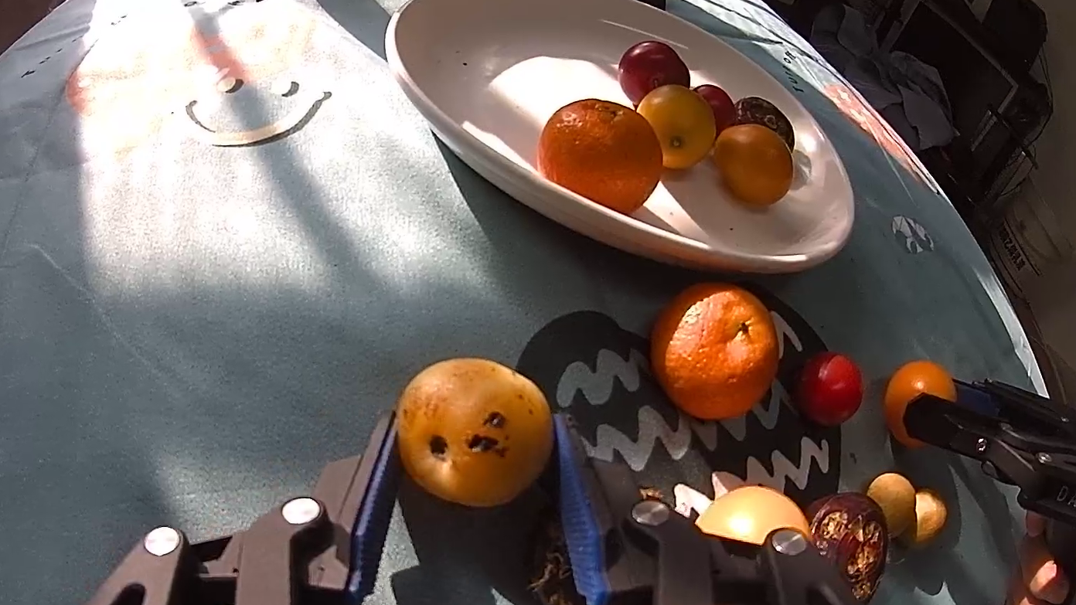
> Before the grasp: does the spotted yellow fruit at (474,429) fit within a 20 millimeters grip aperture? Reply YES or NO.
NO
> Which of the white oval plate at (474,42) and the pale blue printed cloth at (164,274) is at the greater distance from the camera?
the white oval plate
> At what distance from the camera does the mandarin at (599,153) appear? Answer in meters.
0.150 meters
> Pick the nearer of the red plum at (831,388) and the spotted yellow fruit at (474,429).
the spotted yellow fruit
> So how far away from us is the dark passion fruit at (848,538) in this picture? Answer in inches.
4.0 inches
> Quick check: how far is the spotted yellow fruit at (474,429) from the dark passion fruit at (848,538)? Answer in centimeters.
12.7 centimeters
